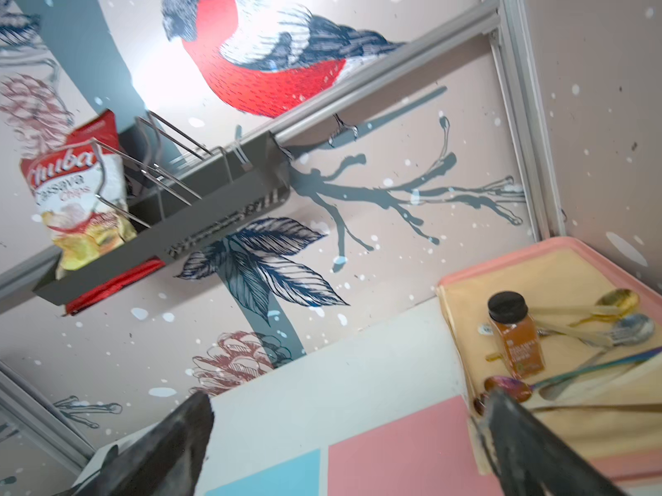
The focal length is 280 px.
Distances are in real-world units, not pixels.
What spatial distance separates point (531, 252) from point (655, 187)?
21.7 centimetres

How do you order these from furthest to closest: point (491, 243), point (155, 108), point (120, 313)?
point (120, 313)
point (491, 243)
point (155, 108)

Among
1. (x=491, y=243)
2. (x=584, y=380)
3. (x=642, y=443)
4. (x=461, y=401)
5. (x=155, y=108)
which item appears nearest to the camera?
(x=642, y=443)

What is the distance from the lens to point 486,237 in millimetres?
586

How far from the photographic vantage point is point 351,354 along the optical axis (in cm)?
56.0

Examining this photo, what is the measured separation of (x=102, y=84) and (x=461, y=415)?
73.6 cm

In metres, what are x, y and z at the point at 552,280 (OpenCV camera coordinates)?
(0.376, 0.051, 0.452)

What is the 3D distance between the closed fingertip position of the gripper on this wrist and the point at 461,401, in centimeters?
36.4

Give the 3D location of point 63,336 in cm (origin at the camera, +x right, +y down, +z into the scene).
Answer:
(-59.8, 18.5, 66.1)

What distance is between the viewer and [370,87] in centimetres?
43.9

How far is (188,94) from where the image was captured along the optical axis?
1.613 ft

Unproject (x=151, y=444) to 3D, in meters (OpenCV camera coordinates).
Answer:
(-0.043, 0.044, 0.070)

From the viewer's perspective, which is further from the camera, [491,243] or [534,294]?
[491,243]

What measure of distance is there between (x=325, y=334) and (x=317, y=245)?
0.203 metres

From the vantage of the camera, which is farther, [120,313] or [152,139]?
[120,313]

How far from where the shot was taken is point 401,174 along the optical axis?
552 mm

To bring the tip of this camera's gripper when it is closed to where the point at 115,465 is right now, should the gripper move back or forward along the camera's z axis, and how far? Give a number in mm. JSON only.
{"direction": "back", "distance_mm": 30}

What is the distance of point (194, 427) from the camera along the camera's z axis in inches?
3.36

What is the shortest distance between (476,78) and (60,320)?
97.3 centimetres

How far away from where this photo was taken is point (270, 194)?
39.3cm

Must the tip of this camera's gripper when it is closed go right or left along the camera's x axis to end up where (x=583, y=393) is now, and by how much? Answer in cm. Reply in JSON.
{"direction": "right", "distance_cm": 28.4}

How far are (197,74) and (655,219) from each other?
2.300 feet

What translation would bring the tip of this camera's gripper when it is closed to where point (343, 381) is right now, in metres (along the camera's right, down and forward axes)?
(0.014, 0.178, 0.420)

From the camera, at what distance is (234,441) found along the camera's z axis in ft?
1.727

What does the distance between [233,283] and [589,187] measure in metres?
0.677

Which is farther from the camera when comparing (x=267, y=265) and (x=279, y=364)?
(x=279, y=364)

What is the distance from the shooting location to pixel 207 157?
471mm
